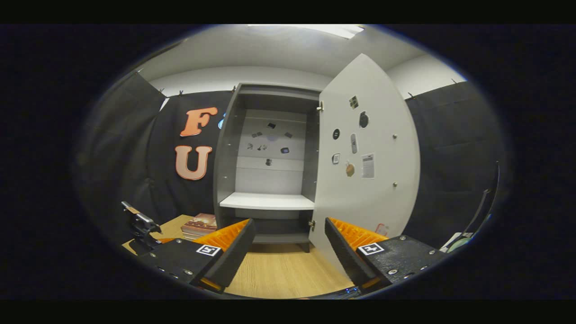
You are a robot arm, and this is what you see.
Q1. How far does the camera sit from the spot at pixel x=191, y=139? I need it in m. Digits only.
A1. 0.932

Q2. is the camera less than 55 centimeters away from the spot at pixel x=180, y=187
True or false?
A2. false

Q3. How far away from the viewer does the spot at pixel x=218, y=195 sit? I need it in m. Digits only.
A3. 0.497

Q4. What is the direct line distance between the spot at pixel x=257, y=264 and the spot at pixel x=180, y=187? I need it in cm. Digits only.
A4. 88.2

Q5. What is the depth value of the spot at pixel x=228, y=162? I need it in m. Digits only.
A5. 0.619

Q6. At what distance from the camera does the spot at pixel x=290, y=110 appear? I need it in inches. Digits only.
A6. 32.4

